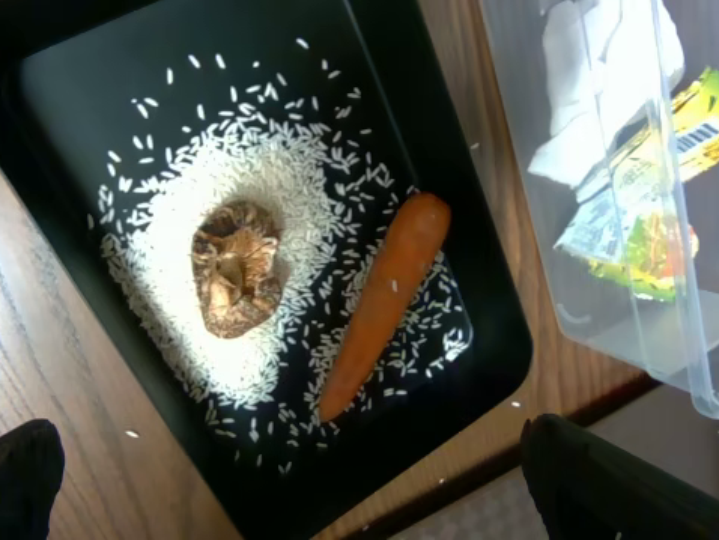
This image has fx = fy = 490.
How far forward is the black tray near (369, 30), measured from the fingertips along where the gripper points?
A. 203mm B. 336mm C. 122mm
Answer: A. 203mm
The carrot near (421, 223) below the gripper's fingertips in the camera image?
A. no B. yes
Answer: A. no
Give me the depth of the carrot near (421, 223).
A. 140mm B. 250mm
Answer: B. 250mm
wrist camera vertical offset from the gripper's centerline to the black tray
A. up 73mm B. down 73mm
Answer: A. up 73mm
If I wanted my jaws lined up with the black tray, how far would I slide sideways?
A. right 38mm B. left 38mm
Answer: A. right 38mm
